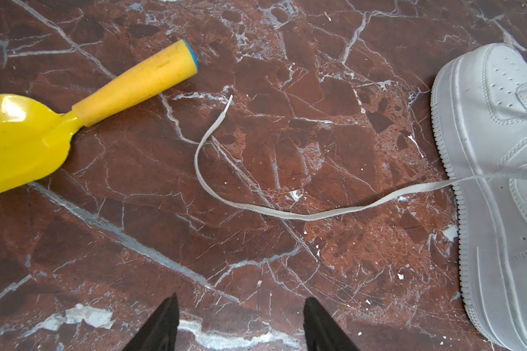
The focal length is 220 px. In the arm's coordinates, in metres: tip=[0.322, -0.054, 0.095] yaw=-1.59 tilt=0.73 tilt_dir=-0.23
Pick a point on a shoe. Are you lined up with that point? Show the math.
Shoe: at (492, 104)
Going straight down, the gripper lands at: (218, 280)
Offset right in the picture ≈ 0.247 m
Offset up in the picture ≈ 0.143 m
Picture right, in the arm's axes = (cos(yaw), sin(yaw)) = (cos(-1.59), sin(-1.59)) = (-0.019, -1.000)
Picture up, in the arm's axes = (-sin(yaw), cos(yaw)) = (1.000, -0.019)
Move = offset right × picture right + offset up × picture up = 0.247 × (-0.019, -1.000) + 0.143 × (1.000, -0.019) = (0.138, -0.250) m
New position = tip + move = (0.322, -0.054) + (0.138, -0.250) = (0.460, -0.304) m
Length of the move = √(0.138² + (-0.250)²) = 0.286 m
Lined up (within 0.02 m)? 0.286 ≥ 0.02, so no
